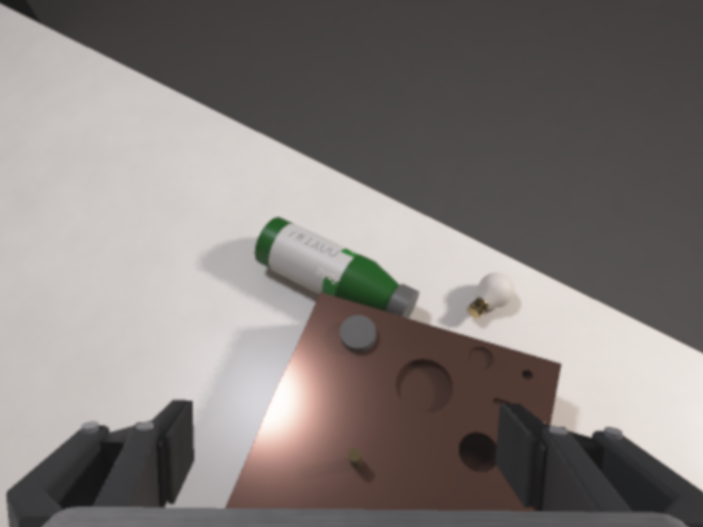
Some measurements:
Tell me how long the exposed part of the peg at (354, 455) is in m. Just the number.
0.021

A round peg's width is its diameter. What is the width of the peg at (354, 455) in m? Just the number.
0.007

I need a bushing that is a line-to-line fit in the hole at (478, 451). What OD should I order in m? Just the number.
0.023

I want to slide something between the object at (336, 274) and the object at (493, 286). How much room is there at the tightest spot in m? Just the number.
0.037

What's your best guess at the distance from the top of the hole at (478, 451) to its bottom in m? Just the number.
0.033

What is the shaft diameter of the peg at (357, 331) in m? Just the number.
0.024

